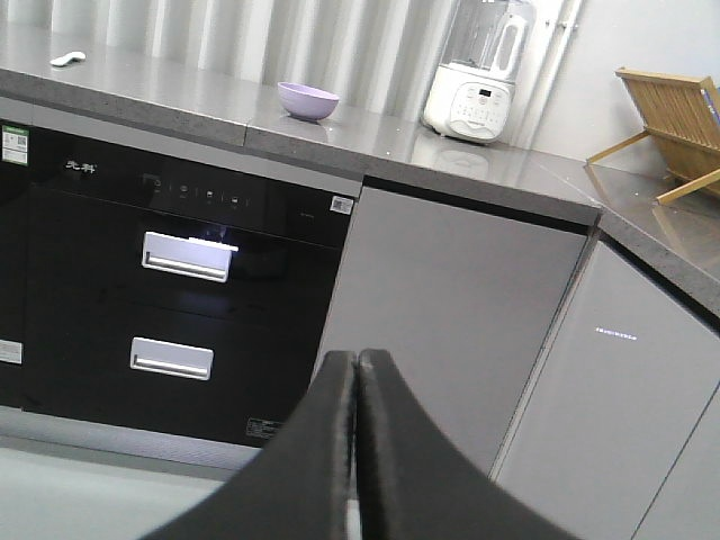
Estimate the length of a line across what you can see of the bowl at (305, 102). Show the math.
Real span ≈ 11.5 cm
Endpoints: (279, 96), (333, 109)
Span in the image = √((333 - 279)² + (109 - 96)²) = 56 px
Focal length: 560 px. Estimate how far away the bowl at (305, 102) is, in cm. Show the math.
Distance from the camera = focal length × real span / span in the image = 560 × 11.5 / 56 = 115.0 cm
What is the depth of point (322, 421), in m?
0.087
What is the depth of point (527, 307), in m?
1.190
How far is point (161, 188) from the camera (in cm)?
106.2
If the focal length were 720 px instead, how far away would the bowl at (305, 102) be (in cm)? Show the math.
Distance from the camera = focal length × real span / span in the image = 720 × 11.5 / 56 = 147.9 cm
